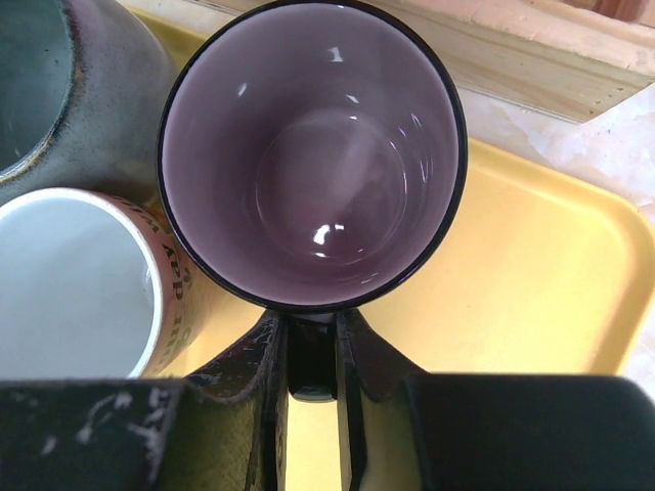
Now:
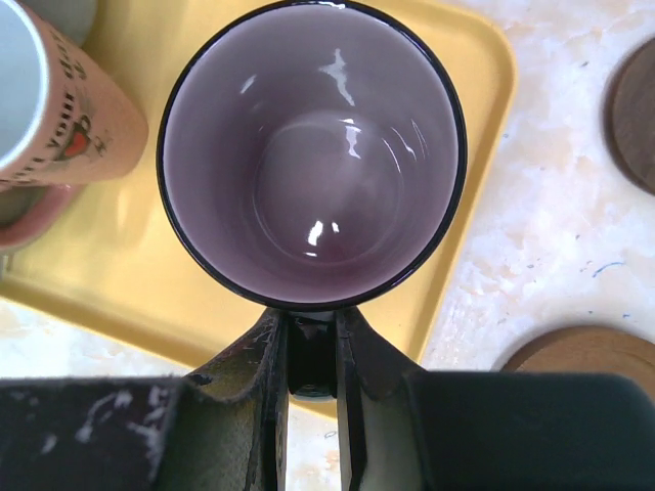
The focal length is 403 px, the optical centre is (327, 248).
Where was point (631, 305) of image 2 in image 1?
out of view
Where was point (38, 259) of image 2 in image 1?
hidden
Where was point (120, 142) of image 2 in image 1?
[207, 314]
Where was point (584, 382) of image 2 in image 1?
on the gripper
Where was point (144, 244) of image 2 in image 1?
hidden
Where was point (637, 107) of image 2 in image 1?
out of view
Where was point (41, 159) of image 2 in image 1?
hidden
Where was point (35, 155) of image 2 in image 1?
hidden
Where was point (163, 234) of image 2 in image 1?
hidden
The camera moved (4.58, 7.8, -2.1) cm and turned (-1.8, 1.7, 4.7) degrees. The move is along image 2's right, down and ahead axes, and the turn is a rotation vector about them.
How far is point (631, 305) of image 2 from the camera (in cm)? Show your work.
In image 1: out of view, so can't triangulate
Depth by eye ≈ 21.1 cm
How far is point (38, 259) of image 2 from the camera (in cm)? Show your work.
In image 1: hidden, so can't triangulate
Depth by eye ≈ 23.1 cm
